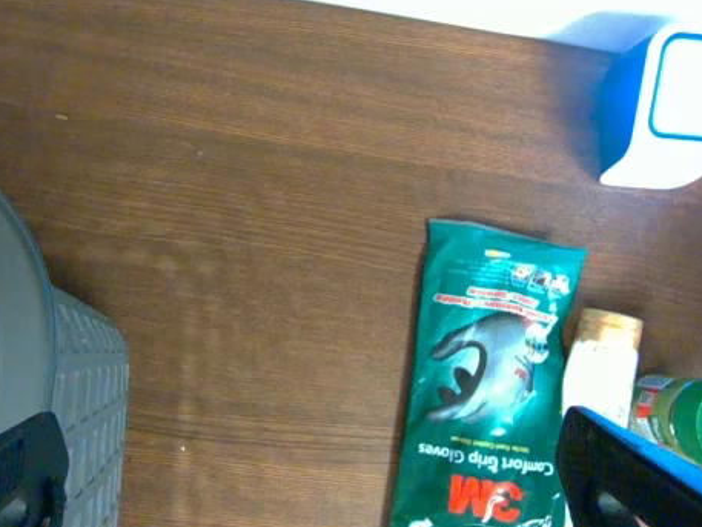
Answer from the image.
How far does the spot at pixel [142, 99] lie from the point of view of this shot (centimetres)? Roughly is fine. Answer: 44cm.
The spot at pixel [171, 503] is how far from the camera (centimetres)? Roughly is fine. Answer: 40cm.
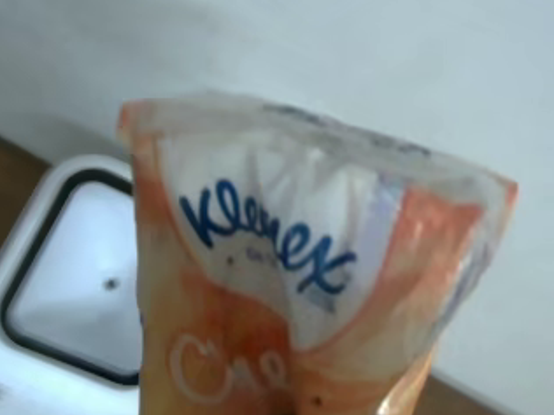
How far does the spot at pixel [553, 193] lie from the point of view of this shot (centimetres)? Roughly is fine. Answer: 24cm.
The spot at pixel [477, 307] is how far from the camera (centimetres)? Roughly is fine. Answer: 31cm.
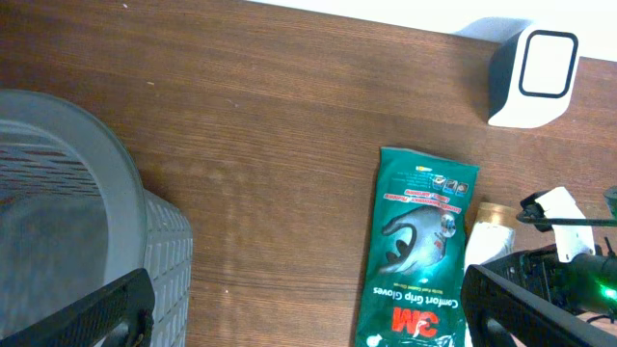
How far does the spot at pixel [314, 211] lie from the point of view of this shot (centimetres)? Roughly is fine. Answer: 44cm.
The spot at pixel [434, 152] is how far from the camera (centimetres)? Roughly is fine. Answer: 47cm.
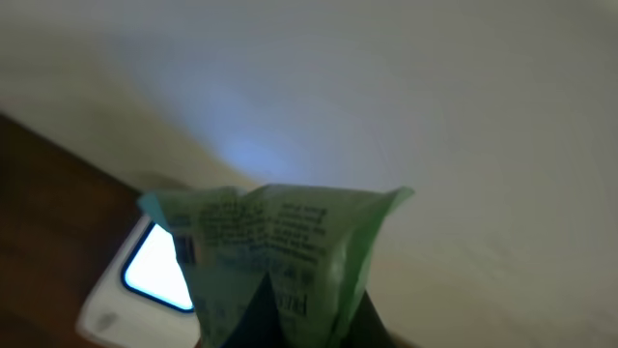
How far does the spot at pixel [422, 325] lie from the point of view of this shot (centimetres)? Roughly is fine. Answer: 39cm.
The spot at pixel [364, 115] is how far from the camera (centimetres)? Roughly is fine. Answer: 24cm.
